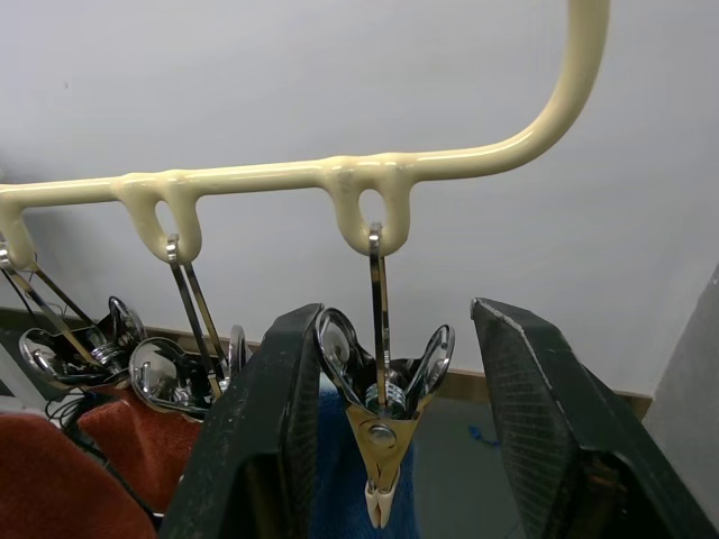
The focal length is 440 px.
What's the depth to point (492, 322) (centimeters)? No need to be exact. 9
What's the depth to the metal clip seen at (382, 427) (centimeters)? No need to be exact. 12
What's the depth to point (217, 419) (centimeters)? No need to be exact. 7
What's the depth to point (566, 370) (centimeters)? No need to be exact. 7
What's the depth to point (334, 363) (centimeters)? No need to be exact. 10
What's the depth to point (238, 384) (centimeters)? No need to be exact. 7
